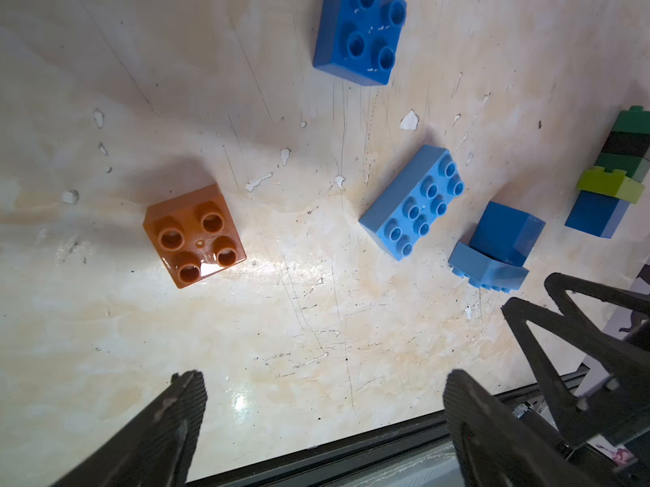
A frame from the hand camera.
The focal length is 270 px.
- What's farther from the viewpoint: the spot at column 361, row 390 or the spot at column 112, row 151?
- The spot at column 361, row 390
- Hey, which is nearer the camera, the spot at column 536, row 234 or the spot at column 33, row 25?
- The spot at column 33, row 25
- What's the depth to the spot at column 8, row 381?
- 0.119 m
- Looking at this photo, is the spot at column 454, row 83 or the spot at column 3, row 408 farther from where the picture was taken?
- The spot at column 454, row 83
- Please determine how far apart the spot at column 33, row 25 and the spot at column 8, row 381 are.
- 0.135 m
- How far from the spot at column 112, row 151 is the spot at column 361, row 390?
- 0.242 m
